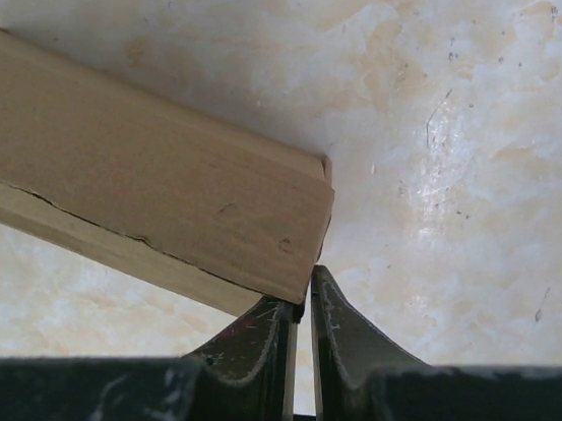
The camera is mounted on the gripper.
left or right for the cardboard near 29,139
left
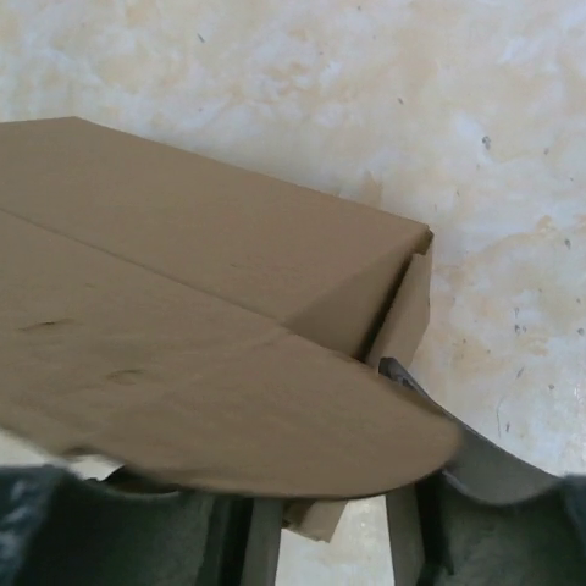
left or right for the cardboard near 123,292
left
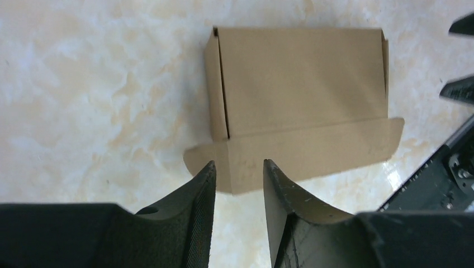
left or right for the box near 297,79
right
